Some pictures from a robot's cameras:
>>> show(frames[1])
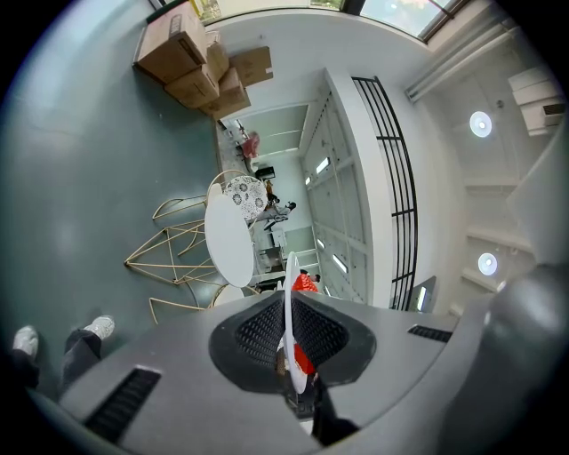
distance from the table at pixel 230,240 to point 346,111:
2.65 m
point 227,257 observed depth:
0.57 m
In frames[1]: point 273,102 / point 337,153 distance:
2.03 m
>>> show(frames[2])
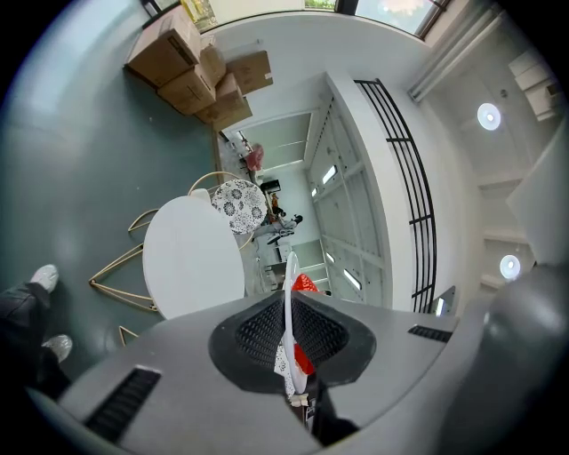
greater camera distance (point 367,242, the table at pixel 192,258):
Point 367,242
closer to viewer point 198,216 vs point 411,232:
Point 198,216
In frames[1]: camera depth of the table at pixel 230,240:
0.64 m
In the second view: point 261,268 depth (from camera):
3.76 m
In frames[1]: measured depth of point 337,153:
3.03 m
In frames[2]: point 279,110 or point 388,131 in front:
Point 388,131
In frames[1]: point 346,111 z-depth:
1.75 m
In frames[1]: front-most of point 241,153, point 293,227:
Point 241,153
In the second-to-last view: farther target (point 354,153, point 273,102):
Point 273,102
